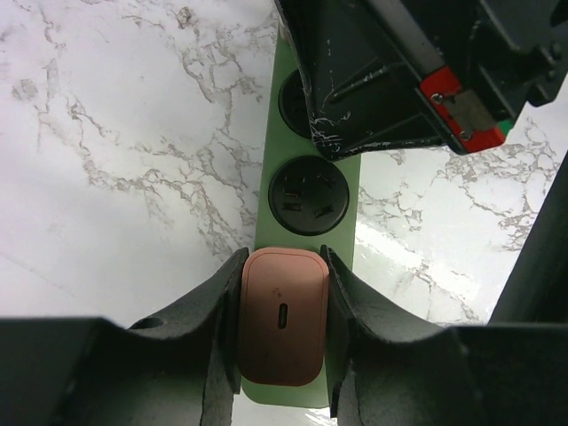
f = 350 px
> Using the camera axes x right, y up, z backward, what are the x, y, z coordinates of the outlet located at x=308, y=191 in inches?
(0.3, 0.4, -6.1)
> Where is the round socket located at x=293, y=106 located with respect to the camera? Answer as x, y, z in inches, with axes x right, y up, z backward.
(0.1, 1.9, -6.2)
